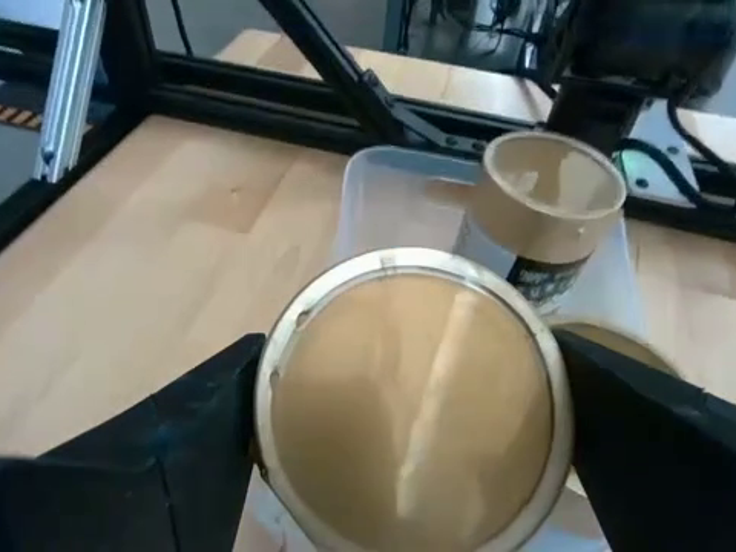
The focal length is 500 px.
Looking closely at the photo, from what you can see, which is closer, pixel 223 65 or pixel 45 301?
pixel 45 301

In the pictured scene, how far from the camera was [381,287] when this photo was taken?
9.7cm

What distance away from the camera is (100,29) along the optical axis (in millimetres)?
358

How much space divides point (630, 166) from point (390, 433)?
354mm

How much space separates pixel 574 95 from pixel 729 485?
320mm

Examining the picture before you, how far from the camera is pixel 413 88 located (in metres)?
0.487

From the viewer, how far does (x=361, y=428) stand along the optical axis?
0.090 m

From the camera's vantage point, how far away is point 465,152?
14.95 inches

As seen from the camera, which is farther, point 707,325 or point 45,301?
point 707,325

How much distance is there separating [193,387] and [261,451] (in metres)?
0.019

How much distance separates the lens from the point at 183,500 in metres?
0.066

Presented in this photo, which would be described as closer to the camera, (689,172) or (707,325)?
(707,325)

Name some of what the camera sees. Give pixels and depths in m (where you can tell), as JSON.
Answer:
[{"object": "tan cork-coloured cylinder", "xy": [408, 402], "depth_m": 0.092}, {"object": "shallow clear tray", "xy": [385, 184]}]

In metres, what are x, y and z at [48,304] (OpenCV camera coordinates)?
(-0.186, 0.016, 0.284)

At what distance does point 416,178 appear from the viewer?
37.4 cm

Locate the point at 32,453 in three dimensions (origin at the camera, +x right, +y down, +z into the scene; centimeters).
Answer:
(-15.6, 8.2, 22.6)

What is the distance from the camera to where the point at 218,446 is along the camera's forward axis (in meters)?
0.077

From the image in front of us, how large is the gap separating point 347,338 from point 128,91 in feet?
1.327
